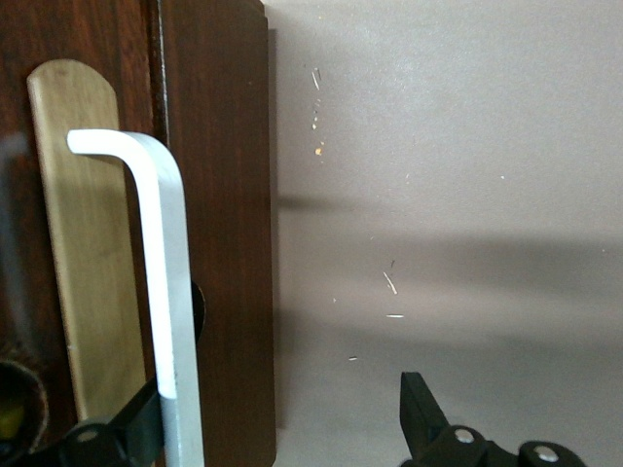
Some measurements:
<question>Am I right that the surface at x=130, y=426 is closer to the camera than the surface at x=291, y=267, or not? Reply YES or NO.</question>
<answer>YES</answer>
<question>Am I right that the handle near x=166, y=282 is closer to the camera than the surface at x=299, y=125, or not? Reply YES or NO.</question>
<answer>YES</answer>
<question>Am I right that the surface at x=53, y=344 is closer to the camera than the surface at x=601, y=239, or not? Reply YES or NO.</question>
<answer>YES</answer>
